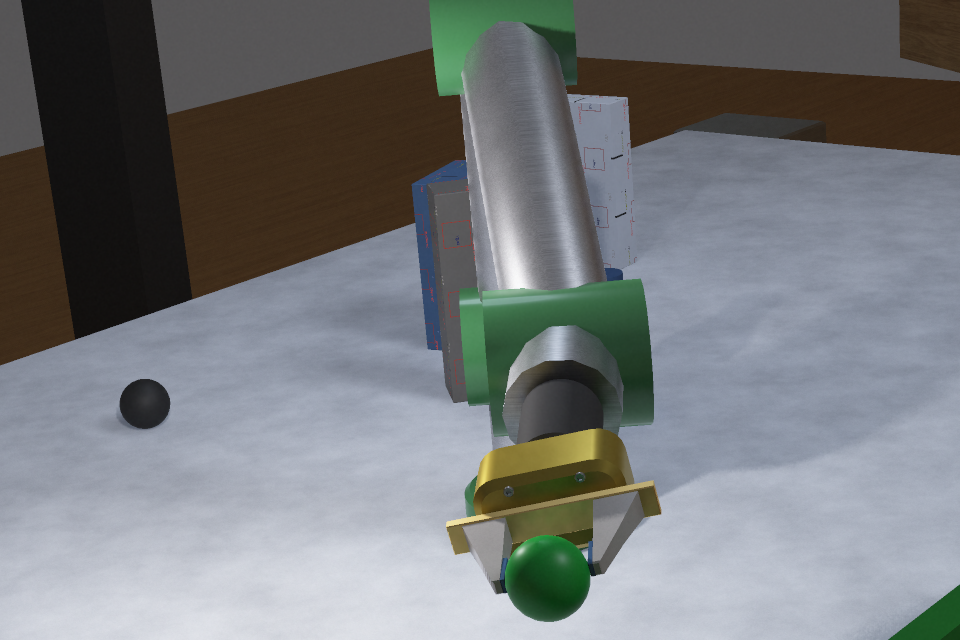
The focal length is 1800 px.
What's the z-distance of the ball at pixel (547, 578) from the camera?
Options: 77 centimeters | 8 centimeters | 17 centimeters | 36 centimeters
77 centimeters

Let me know the depth of the spot at pixel (463, 258).
Options: 73 centimeters | 150 centimeters
150 centimeters

What's the camera's distance to the spot at pixel (458, 341)?
Options: 51 centimeters | 152 centimeters | 30 centimeters | 88 centimeters
152 centimeters

Compute the depth difference, the spot at pixel (659, 322) minus the spot at pixel (499, 165).
Options: 66 centimeters | 15 centimeters | 31 centimeters | 7 centimeters
66 centimeters

Give me the range from the camera to the spot at pixel (540, 175).
Options: 103 centimeters | 171 centimeters
103 centimeters

Estimate the distance from the camera to the spot at pixel (441, 385).
Options: 96 centimeters | 58 centimeters | 158 centimeters
158 centimeters

How far is the spot at pixel (459, 206) from me, looking through this camera?
Options: 149 centimeters | 227 centimeters | 98 centimeters
149 centimeters

